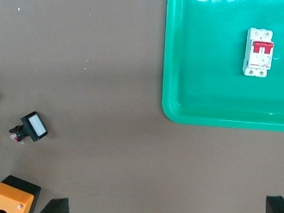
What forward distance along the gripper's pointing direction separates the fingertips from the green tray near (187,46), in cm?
Approximately 43.9cm.
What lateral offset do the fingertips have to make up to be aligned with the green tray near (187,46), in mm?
Looks like 12mm to the right.
